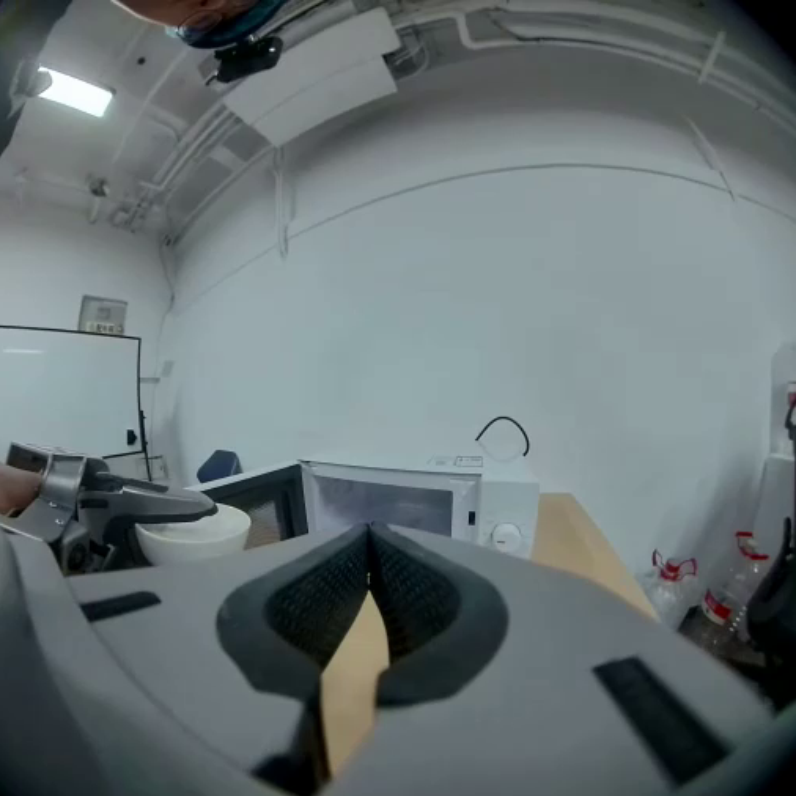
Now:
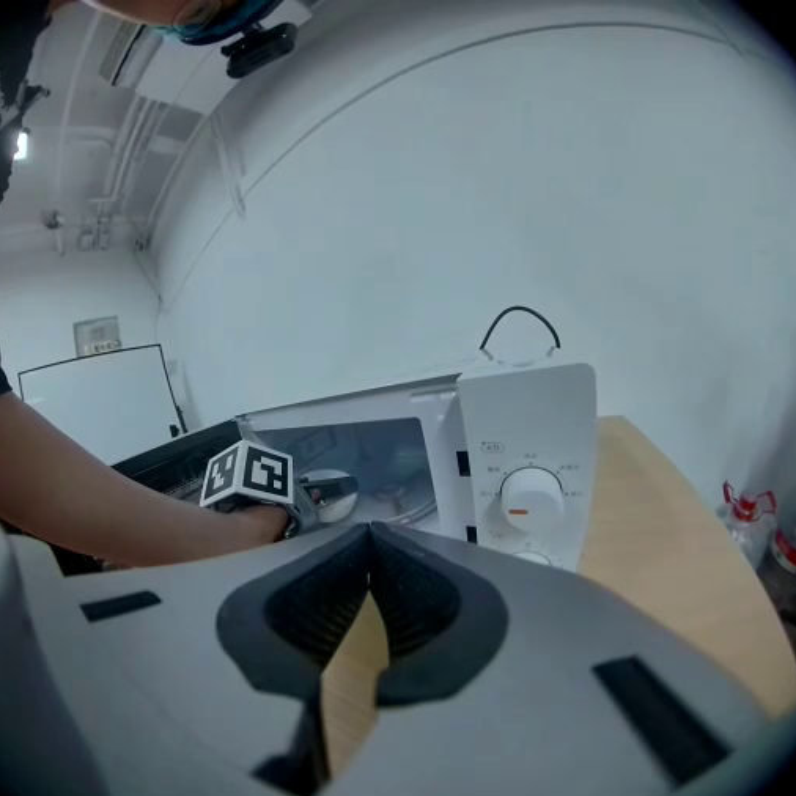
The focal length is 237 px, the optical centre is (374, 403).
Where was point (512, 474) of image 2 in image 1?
[499, 525]
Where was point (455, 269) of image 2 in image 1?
[461, 364]
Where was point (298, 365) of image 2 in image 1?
[306, 407]
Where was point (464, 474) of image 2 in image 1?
[471, 523]
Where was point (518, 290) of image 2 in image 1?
[505, 389]
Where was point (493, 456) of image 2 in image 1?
[490, 516]
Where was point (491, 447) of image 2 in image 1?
[491, 512]
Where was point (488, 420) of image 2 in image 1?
[492, 500]
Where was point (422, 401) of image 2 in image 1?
[456, 483]
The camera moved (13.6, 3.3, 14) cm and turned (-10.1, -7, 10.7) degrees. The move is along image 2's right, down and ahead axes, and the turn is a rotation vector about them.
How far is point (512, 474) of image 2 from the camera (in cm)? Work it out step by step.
Match in image 1: (499, 525)
Lens distortion: too large to triangulate
Depth ≈ 13.1 cm
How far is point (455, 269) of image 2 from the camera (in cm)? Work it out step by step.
Match in image 1: (461, 364)
Lens distortion: too large to triangulate
Depth ≈ 60.6 cm
